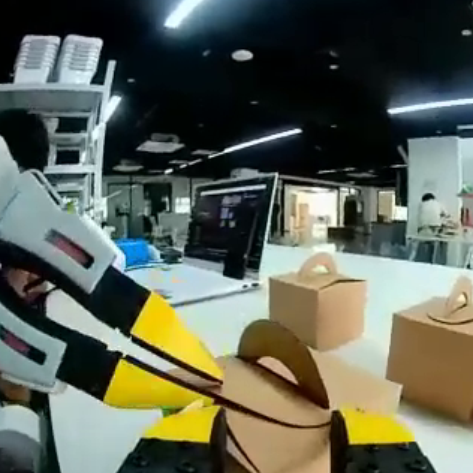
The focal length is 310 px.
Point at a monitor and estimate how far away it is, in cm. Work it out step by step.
Position in the image: (232, 208)
Edges: (221, 270), (237, 179)
Size in pixels = √((237 − 221)² + (270 − 179)²) = 92 px
Real size ≈ 23.9 cm
Depth = focal length × real size / size in pixels = 310 × 23.9 / 92 = 80.5 cm
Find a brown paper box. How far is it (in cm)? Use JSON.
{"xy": [442, 337], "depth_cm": 22.9}
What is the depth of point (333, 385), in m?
0.14
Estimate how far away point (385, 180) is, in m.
5.03
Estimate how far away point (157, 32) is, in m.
2.24
